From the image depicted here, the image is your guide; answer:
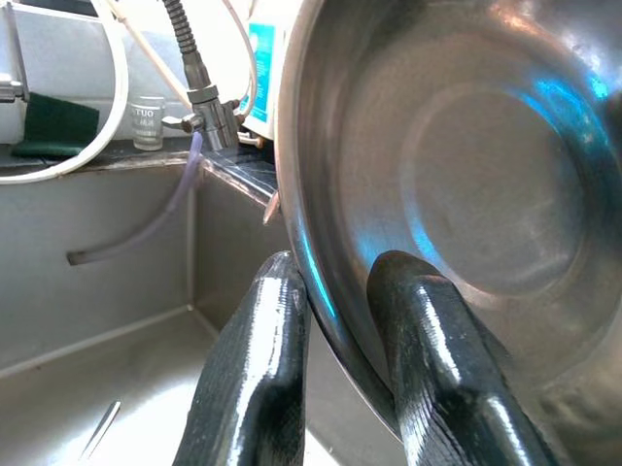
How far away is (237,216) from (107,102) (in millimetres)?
191

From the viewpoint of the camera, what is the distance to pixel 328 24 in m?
0.099

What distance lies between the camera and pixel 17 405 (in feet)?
1.298

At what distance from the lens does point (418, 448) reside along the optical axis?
6.3cm

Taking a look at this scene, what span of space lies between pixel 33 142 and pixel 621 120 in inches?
18.36

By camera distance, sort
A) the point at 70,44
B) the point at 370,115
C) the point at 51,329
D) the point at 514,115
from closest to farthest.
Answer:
1. the point at 370,115
2. the point at 514,115
3. the point at 70,44
4. the point at 51,329

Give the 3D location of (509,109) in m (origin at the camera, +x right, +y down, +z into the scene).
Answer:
(0.074, -0.047, 0.146)

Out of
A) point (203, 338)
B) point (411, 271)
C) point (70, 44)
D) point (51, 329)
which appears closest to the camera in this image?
point (411, 271)

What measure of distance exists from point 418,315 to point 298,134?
0.165 feet

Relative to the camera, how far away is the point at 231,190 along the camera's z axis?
0.426 metres

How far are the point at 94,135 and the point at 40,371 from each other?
27.1cm

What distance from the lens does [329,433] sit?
0.394 metres

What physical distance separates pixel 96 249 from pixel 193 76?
24.7 cm

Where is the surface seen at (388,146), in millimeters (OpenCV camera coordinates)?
(24, -28, 126)

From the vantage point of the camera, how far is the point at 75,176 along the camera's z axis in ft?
1.277

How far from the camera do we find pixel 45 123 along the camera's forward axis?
39.2 centimetres

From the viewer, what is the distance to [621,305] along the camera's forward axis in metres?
0.133

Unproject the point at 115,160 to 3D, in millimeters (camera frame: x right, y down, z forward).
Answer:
(-213, -77, 411)

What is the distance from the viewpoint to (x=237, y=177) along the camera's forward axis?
0.424 metres

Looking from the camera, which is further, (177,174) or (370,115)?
(177,174)

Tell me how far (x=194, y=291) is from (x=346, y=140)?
1.537ft

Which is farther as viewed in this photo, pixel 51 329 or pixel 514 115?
pixel 51 329

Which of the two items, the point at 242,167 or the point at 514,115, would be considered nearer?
the point at 514,115
